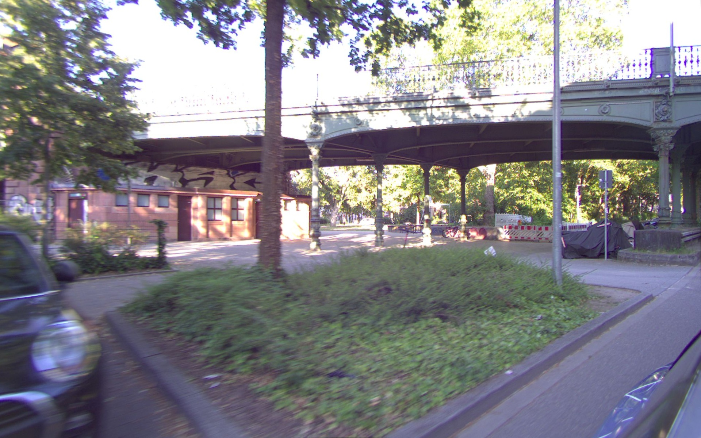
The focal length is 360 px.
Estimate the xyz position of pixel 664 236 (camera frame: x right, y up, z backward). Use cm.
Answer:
(1030, -67, -1172)

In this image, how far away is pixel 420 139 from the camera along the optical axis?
18492 mm

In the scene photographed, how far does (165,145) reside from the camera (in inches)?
844

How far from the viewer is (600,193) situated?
45433 mm

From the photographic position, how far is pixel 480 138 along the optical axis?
17831 mm

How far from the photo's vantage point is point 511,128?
17.6 metres

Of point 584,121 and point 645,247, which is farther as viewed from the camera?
point 584,121

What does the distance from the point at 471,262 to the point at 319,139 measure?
35.9ft

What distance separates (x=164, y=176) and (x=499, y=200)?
89.1ft

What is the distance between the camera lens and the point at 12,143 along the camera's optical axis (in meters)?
8.56

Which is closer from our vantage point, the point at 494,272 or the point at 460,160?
the point at 494,272

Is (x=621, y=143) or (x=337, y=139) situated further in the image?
(x=621, y=143)

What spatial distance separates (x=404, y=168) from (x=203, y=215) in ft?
113

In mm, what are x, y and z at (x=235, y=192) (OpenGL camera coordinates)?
(-6311, 1227, -20735)

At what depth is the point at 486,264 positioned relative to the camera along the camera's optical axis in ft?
21.3

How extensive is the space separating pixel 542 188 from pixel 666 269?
30.5 metres

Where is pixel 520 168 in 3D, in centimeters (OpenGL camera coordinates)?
(1782, 452, -3699)

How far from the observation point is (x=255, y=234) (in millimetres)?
22065

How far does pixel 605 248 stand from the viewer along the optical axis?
13612mm

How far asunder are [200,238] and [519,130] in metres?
17.2

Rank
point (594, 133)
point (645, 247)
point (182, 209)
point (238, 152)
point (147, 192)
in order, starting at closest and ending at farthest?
point (645, 247) → point (594, 133) → point (147, 192) → point (182, 209) → point (238, 152)

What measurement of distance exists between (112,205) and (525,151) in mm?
24035

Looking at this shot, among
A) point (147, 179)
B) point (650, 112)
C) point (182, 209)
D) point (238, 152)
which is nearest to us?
point (650, 112)
